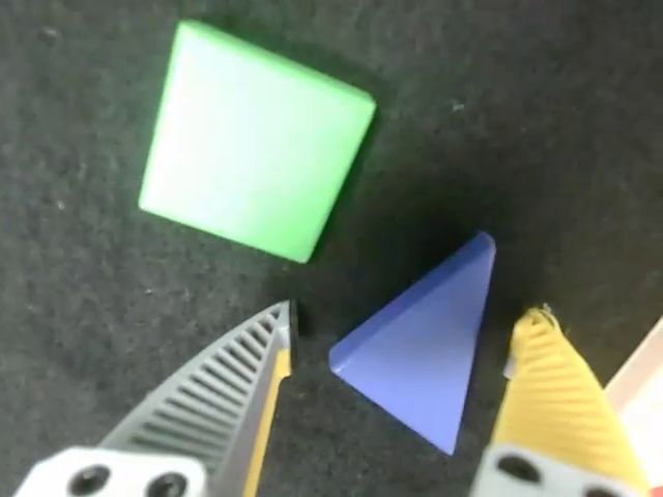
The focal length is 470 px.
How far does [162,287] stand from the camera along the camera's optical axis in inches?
4.26

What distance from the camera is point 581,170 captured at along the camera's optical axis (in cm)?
9.5

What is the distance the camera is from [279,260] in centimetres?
10.5

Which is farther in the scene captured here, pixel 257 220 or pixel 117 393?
pixel 117 393

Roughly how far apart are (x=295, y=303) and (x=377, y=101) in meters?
0.049

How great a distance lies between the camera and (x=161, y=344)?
0.381ft

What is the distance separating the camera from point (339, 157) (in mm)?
84

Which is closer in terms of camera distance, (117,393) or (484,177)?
(484,177)

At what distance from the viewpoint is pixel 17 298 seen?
0.110m

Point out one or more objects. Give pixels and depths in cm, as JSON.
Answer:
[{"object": "blue triangle", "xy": [426, 352], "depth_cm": 10.7}]

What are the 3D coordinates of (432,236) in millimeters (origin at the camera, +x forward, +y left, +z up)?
(102, -24, 1)

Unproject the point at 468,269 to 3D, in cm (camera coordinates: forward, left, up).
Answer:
(9.8, -3.1, -0.6)

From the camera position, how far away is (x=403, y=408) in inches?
4.52

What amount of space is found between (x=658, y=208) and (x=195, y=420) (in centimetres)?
10.2

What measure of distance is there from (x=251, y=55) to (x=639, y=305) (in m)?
0.102

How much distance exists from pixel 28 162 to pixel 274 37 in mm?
55

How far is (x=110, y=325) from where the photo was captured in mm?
114

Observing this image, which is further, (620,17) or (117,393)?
(117,393)
